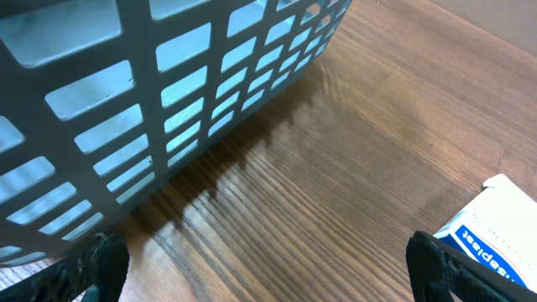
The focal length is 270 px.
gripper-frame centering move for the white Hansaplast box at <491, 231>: 19 centimeters to the right, 9 centimeters down
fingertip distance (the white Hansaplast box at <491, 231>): 24 centimeters
